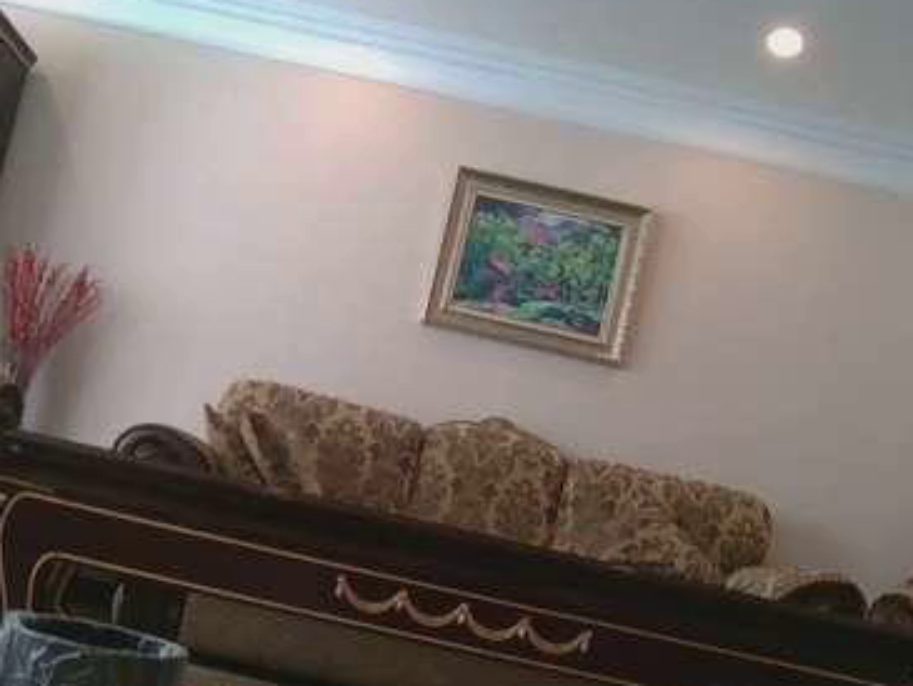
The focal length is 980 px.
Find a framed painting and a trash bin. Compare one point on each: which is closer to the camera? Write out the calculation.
Framed painting: pixel (541, 264), depth ≈ 389.4 cm
Trash bin: pixel (68, 682), depth ≈ 113.2 cm
Comparison: 113.2 < 389.4
Closer: trash bin
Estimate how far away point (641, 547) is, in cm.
329.8
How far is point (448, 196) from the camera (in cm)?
392.5
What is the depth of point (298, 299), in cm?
389.4
